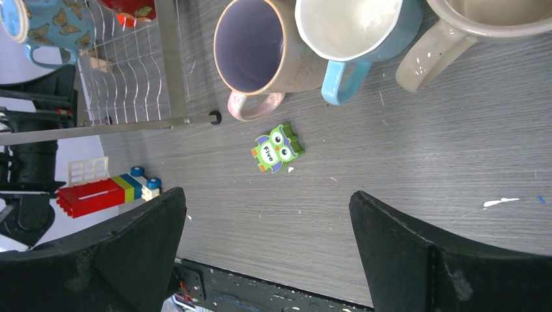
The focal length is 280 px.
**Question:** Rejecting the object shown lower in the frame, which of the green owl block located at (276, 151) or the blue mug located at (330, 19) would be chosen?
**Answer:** the blue mug

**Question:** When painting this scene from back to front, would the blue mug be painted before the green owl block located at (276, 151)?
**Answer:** no

